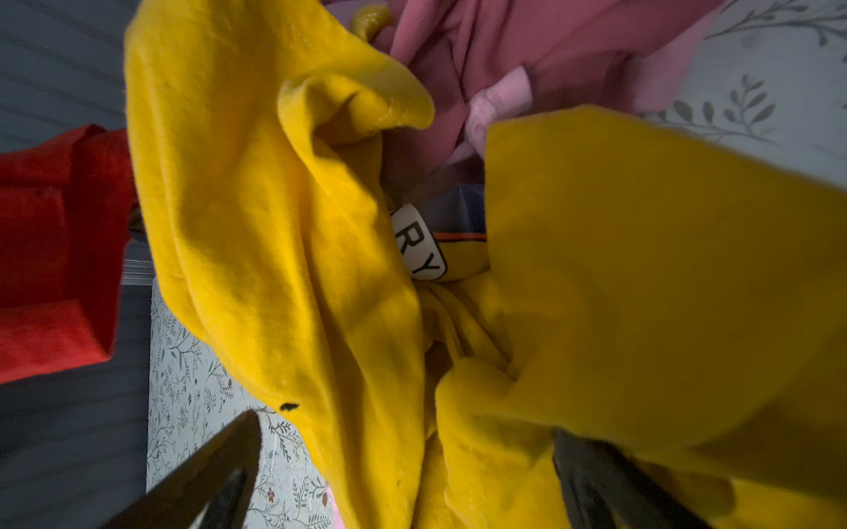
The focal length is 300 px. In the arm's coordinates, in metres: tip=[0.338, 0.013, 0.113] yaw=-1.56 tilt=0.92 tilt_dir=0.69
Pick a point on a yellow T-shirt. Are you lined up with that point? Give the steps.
Yellow T-shirt: at (275, 229)
Spot straight below the gripper: (437, 412)
Error right in the picture ≈ -0.046 m
Error up in the picture ≈ 0.064 m
Picture right, in the arm's axes = (cos(yaw), sin(yaw)) = (cos(-1.56), sin(-1.56)) = (0.011, -1.000)
Picture up, in the arm's axes = (-sin(yaw), cos(yaw)) = (1.000, 0.011)
Move = error right × picture right + error up × picture up = -0.046 × (0.011, -1.000) + 0.064 × (1.000, 0.011) = (0.063, 0.047) m
New position = tip + move = (0.338, 0.013) + (0.063, 0.047) = (0.401, 0.060) m
Length of the move = √(0.063² + 0.047²) = 0.079 m
Lined up (within 0.02 m)? 0.079 ≥ 0.02, so no
